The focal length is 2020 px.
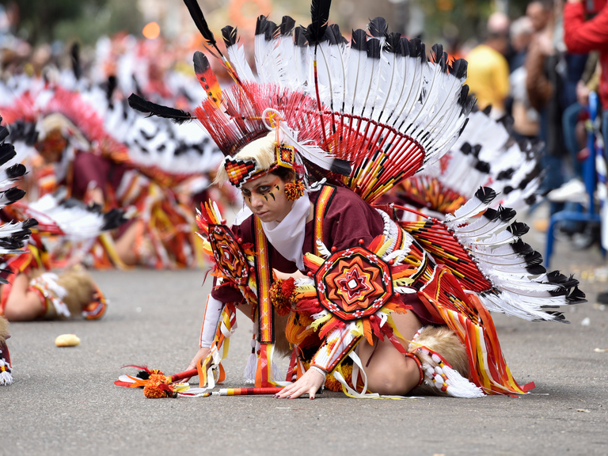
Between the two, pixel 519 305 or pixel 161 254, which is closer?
pixel 519 305

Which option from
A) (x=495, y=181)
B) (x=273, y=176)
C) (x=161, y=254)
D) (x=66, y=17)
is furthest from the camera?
(x=66, y=17)

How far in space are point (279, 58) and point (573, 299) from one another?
148 centimetres

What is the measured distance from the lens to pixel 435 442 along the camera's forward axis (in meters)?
6.33

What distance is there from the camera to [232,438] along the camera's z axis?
255 inches

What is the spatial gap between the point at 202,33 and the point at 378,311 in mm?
1247

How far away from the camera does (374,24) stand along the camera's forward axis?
820cm

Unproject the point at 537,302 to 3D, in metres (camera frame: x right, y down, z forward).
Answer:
(0.92, 0.29, 7.94)

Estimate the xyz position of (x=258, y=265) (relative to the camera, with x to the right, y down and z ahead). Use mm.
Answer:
(-176, 146, 7836)

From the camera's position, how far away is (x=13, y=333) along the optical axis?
11.5 meters

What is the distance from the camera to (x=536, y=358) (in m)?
9.81

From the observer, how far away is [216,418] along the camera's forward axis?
705 centimetres

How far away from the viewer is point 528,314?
8038mm

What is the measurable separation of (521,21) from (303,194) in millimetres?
17900

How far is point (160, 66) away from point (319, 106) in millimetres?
20393

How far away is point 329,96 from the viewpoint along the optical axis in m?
7.92

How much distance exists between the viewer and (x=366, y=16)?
38406 millimetres

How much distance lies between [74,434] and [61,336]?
416 cm

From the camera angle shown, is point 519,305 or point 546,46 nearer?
point 519,305

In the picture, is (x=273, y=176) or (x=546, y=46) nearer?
(x=273, y=176)

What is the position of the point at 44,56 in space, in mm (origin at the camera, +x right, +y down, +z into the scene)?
(-3511, -2321, 27381)

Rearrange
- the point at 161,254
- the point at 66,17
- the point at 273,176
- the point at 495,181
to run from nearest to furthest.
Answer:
the point at 273,176
the point at 495,181
the point at 161,254
the point at 66,17

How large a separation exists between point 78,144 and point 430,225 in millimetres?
9298
